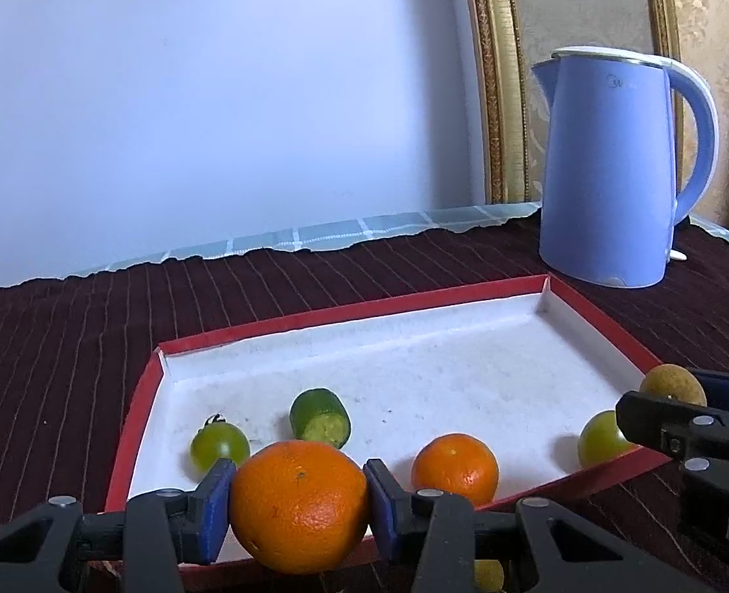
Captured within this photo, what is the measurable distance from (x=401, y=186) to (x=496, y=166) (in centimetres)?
19.7

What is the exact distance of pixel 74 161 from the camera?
820 mm

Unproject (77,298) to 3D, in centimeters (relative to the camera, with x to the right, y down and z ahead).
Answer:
(-34.5, -0.5, 51.5)

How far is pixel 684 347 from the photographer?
1.119ft

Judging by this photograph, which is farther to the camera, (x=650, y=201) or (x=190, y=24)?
(x=190, y=24)

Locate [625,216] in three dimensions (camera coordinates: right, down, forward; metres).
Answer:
(0.259, -0.084, 0.426)

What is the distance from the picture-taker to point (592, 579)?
61 millimetres

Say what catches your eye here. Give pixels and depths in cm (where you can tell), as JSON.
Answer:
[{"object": "pale blank wall", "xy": [173, 84], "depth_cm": 78.4}, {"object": "green tomato", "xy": [219, 448]}, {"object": "blue electric kettle", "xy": [612, 168], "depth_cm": 41.6}, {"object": "red-rimmed white tray", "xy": [433, 317], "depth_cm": 37.3}, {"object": "dark maroon striped cloth", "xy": [12, 363], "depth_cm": 38.9}, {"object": "cut green fruit", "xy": [319, 418], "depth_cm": 26.0}]

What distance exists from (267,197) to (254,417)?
2.157 feet

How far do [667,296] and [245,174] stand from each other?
725 mm

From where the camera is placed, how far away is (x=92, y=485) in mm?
248

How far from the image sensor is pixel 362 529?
0.12m

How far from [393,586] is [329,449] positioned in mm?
102

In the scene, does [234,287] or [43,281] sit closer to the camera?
[234,287]

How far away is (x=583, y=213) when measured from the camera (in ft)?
1.47

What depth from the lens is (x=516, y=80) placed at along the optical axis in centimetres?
71.7

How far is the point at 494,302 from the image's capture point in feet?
1.25

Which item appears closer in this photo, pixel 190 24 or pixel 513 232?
pixel 513 232
